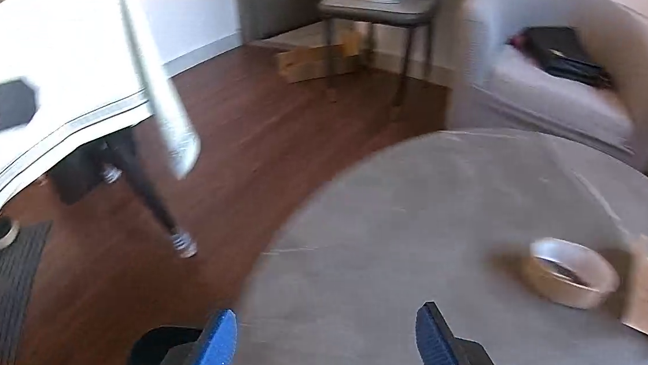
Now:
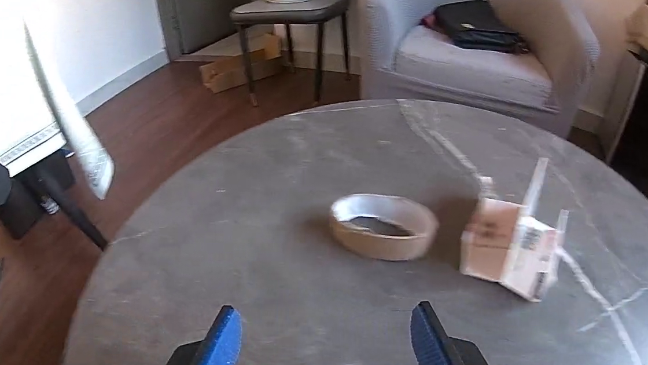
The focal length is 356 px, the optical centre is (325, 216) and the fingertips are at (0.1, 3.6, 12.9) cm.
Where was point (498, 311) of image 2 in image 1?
[646, 360]
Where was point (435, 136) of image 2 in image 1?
[581, 180]
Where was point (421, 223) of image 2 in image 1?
[600, 275]
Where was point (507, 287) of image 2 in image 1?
out of view
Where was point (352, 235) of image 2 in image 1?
[546, 279]
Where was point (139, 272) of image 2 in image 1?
[315, 296]
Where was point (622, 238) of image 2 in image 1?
out of view
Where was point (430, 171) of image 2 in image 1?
[588, 218]
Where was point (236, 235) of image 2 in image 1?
[426, 265]
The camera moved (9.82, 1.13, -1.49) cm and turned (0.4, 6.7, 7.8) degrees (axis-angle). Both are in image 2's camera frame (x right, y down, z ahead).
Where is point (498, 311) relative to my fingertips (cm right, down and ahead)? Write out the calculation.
Same point in image 1: (646, 360)
Lens distortion: too large to triangulate
Depth by eye ≈ 17.9 cm
Right of the camera ≈ 9.8 cm
Down from the camera ≈ 5.4 cm
From the fingertips = (right, down, depth) - fingertips = (9.8, 5.4, 17.9) - (0.1, 3.6, 12.9) = (9.7, 1.8, 5.0) cm
Between the fingers? no
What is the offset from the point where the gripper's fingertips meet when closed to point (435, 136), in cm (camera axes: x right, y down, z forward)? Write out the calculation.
Same point in image 1: (581, 180)
Lens distortion: too large to triangulate
Depth by eye ≈ 30.6 cm
Right of the camera ≈ 10.0 cm
Down from the camera ≈ -7.2 cm
From the fingertips = (right, down, depth) - fingertips = (10.0, -7.2, 30.6) - (0.1, 3.6, 12.9) = (9.9, -10.8, 17.7) cm
Between the fingers? no
